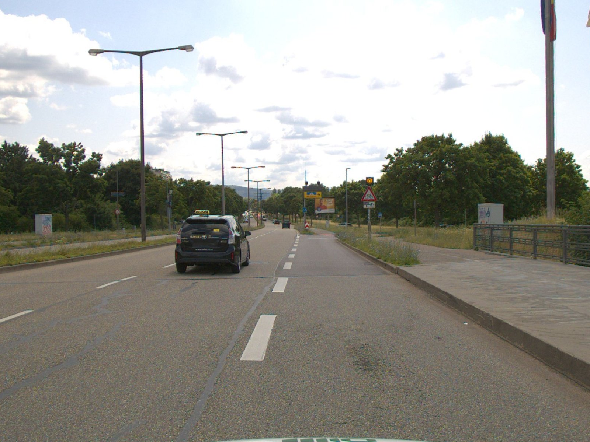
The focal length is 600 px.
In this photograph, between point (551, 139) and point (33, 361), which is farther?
point (551, 139)

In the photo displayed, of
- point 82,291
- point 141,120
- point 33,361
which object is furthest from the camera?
point 141,120

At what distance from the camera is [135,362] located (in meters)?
6.26

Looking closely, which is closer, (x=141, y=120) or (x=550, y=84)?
(x=141, y=120)

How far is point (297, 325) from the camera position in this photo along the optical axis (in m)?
8.48

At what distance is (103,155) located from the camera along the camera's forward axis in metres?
78.7

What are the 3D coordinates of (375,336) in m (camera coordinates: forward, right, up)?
(7.80, 1.06, -1.44)

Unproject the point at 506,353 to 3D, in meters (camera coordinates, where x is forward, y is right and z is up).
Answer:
(6.90, 2.45, -1.46)

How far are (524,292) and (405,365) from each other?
5384mm

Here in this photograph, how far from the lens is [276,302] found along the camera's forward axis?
10.7 m

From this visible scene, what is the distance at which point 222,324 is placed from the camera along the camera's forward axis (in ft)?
27.7

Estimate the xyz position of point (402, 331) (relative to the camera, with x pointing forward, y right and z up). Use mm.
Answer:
(8171, 1469, -1450)

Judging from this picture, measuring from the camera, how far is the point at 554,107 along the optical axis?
1563 inches

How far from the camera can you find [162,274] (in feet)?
52.2

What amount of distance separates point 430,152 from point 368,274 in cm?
6261

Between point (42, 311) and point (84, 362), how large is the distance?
11.6ft

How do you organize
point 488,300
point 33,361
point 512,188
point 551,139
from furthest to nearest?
point 512,188, point 551,139, point 488,300, point 33,361

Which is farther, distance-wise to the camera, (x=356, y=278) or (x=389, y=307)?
(x=356, y=278)

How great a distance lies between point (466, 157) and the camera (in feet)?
247

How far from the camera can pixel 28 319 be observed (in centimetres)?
860

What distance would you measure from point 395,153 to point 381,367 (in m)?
73.3

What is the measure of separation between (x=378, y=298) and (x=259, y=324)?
12.4 ft

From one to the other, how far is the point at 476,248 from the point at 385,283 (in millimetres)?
11353
